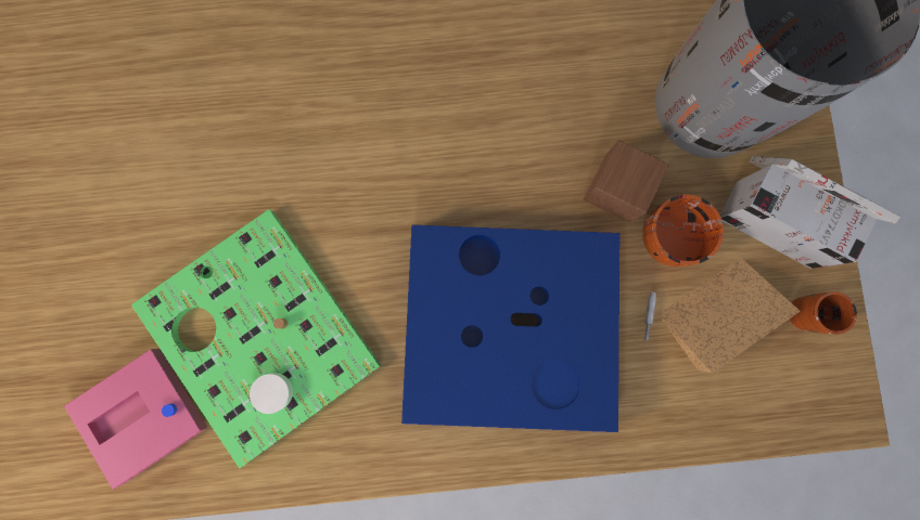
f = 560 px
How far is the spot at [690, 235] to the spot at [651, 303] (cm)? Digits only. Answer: 9
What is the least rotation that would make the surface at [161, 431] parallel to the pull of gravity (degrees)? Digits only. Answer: 90
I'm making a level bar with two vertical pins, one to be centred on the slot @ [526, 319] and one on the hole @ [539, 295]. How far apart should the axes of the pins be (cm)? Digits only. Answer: 3
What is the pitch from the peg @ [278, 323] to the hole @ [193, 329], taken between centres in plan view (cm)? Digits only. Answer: 9
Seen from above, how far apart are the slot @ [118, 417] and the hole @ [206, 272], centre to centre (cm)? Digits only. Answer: 17
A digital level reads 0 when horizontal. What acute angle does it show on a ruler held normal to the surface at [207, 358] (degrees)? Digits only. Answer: 90
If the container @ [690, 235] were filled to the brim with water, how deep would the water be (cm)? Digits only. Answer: 3
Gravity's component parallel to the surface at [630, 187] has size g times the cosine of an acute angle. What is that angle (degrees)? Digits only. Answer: 90
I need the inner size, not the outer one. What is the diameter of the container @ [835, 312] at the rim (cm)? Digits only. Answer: 4
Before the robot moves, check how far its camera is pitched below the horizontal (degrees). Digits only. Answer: 84
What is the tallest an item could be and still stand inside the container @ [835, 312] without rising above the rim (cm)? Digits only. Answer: 4
